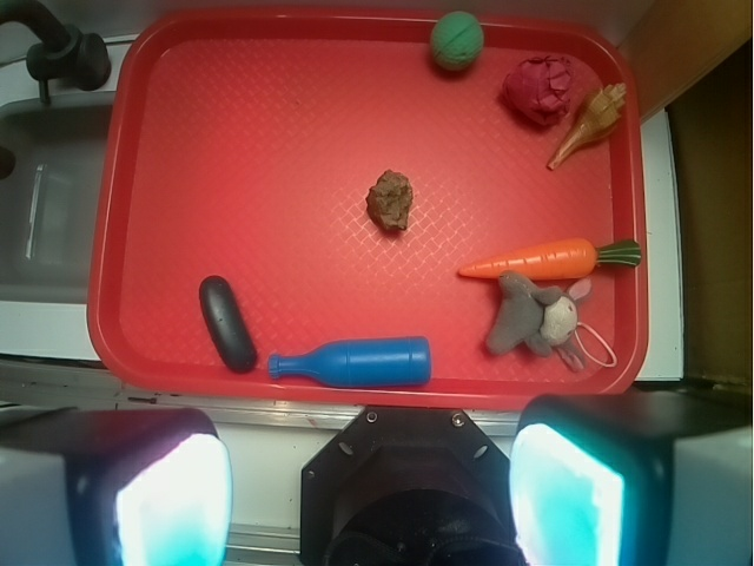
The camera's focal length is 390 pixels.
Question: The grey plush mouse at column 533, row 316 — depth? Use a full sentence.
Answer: The grey plush mouse at column 533, row 316 is at a depth of 28.1cm.

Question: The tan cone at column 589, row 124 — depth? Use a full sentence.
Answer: The tan cone at column 589, row 124 is at a depth of 30.0cm.

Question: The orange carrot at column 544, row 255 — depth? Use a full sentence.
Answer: The orange carrot at column 544, row 255 is at a depth of 29.7cm.

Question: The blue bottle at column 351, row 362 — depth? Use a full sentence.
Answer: The blue bottle at column 351, row 362 is at a depth of 28.0cm.

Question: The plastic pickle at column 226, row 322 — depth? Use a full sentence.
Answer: The plastic pickle at column 226, row 322 is at a depth of 29.2cm.

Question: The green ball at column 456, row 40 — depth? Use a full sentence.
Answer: The green ball at column 456, row 40 is at a depth of 30.1cm.

